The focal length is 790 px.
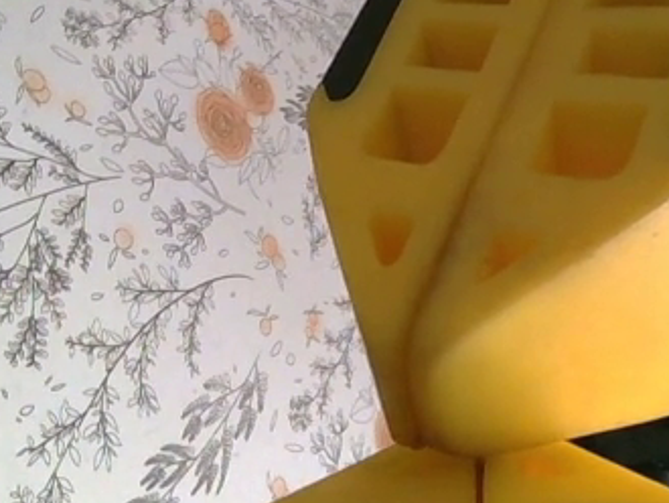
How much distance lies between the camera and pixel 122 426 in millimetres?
314

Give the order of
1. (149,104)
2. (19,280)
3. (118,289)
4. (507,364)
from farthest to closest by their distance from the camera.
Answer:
(149,104) > (118,289) > (19,280) > (507,364)

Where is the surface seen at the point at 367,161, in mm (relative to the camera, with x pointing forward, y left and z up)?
(85, -4, 10)

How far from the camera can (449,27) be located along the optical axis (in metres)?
0.092

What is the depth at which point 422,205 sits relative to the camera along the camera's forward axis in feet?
0.257

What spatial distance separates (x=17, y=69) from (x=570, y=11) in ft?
0.893

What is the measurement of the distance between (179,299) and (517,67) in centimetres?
28.4

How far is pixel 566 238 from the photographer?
0.228 feet

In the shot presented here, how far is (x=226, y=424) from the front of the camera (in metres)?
0.358

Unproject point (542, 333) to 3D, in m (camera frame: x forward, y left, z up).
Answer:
(0.071, -0.019, -0.008)

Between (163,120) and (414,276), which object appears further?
(163,120)

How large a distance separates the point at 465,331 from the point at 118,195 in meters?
0.287

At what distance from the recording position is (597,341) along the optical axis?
2.88 inches

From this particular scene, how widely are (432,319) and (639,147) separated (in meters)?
0.026

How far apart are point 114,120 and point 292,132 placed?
5.18 inches

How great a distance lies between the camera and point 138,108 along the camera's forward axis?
1.181ft

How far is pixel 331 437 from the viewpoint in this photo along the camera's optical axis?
0.418 meters

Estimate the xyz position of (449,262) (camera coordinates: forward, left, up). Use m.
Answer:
(0.074, -0.011, -0.001)

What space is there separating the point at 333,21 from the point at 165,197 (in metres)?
0.231

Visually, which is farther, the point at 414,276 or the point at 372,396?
the point at 372,396

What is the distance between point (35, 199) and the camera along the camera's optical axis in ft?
1.000

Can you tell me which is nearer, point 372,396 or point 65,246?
point 65,246

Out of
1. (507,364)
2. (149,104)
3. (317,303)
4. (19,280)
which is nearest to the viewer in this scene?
(507,364)
